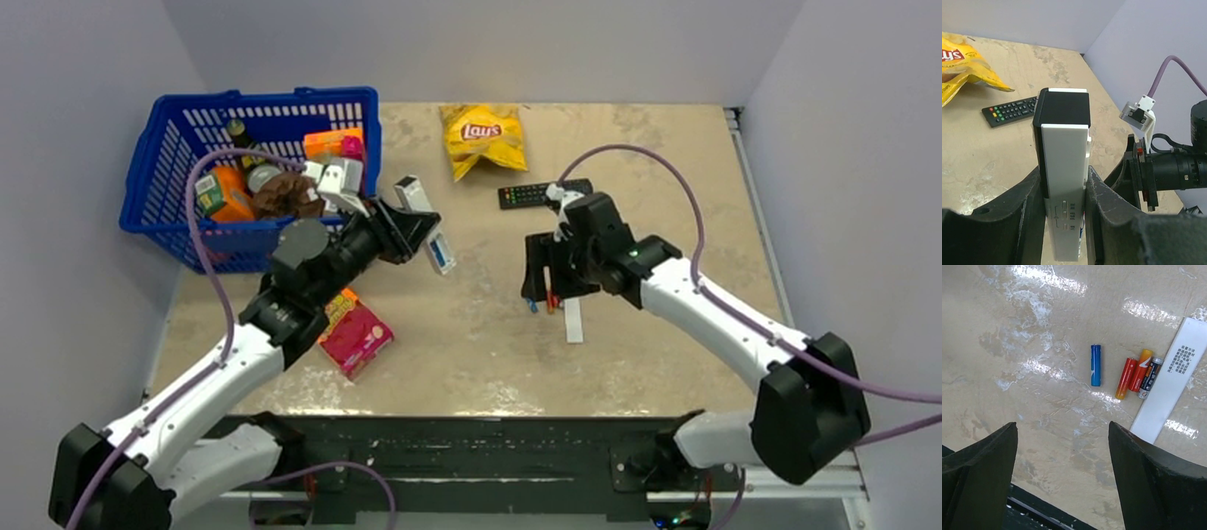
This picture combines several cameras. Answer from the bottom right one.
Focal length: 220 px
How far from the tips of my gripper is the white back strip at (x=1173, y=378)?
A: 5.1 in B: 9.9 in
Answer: A
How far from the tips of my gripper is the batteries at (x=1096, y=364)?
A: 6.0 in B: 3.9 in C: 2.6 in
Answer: B
